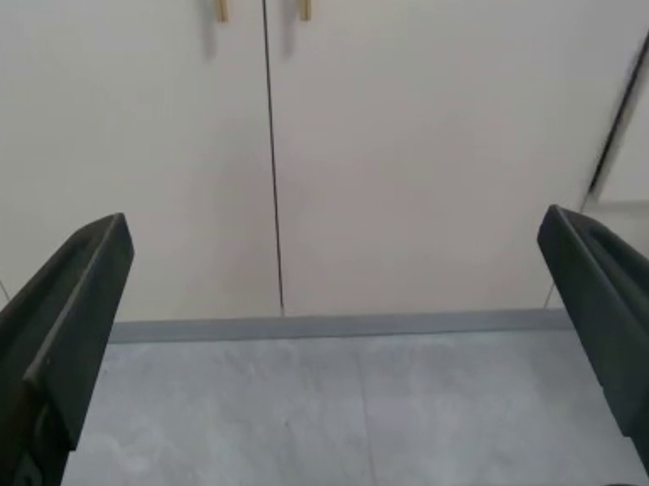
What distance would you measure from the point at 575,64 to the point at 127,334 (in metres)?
0.785

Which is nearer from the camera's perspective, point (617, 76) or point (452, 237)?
point (617, 76)

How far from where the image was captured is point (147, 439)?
0.812m

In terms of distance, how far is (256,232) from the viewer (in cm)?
75.5

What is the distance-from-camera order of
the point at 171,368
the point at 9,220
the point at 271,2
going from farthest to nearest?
1. the point at 171,368
2. the point at 9,220
3. the point at 271,2

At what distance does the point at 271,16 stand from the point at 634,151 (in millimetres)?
496

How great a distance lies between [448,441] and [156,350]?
509 millimetres

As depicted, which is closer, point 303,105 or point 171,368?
point 303,105

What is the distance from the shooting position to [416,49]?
60.7cm

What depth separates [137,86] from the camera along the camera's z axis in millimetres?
603

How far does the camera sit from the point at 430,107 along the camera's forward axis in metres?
0.653

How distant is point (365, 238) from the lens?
78.1cm

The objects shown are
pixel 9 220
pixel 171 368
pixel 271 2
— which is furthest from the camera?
pixel 171 368

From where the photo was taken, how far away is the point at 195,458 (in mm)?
792

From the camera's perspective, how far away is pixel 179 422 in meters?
0.838

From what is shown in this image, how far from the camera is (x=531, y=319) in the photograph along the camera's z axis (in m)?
0.985

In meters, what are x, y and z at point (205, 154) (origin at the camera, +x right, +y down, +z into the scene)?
(-0.148, -0.109, 0.668)

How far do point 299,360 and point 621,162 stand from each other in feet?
1.864

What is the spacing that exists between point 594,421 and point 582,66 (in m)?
0.544

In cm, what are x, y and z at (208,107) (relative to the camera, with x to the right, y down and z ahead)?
(-13.5, -15.7, 62.8)

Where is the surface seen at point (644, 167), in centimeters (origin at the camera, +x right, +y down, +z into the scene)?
(42.5, -10.0, 74.4)

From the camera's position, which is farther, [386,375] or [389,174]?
[386,375]

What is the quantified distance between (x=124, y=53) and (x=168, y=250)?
0.931 feet
